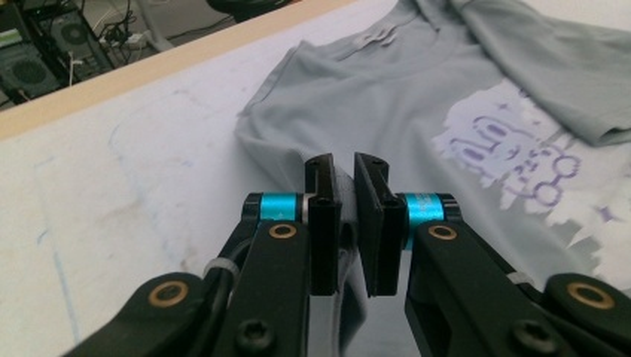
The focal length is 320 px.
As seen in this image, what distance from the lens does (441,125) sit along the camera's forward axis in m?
0.24

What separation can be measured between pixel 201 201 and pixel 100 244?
0.204 ft

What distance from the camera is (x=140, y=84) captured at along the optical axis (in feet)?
0.96

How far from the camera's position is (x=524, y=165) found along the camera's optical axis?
211mm

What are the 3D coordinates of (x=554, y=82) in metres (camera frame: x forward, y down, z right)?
(0.263, -0.079, 0.196)

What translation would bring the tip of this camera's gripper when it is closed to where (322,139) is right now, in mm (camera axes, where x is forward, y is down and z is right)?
(115, -35, -5)

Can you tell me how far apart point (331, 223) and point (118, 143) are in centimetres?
22.5

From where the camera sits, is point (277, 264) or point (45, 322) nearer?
point (277, 264)

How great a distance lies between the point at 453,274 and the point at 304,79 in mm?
237

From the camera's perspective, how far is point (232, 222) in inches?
7.71

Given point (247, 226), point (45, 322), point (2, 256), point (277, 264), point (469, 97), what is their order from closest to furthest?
point (277, 264)
point (247, 226)
point (45, 322)
point (2, 256)
point (469, 97)

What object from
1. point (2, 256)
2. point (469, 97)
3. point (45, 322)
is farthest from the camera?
point (469, 97)

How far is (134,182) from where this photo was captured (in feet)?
0.72

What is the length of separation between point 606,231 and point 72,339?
288 mm

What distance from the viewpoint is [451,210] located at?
86 millimetres

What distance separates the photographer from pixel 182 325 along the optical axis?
0.05m

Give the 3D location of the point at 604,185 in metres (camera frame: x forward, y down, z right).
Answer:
(0.199, 0.004, 0.180)

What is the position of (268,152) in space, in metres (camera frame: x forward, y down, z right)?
(0.215, -0.017, -0.031)

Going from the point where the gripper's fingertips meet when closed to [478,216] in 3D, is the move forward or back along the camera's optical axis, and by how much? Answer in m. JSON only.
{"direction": "forward", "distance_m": 0.076}

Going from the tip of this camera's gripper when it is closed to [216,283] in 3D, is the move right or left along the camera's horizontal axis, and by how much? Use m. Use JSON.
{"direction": "left", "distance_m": 0.029}

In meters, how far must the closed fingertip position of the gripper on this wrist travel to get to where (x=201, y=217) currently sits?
0.12

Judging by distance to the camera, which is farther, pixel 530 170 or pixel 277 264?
pixel 530 170

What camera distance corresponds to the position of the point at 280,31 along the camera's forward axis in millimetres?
342

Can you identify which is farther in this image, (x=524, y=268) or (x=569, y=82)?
(x=569, y=82)

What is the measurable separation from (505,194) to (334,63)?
0.17 meters

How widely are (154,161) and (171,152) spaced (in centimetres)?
1.4

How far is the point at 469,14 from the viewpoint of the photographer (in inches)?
11.99
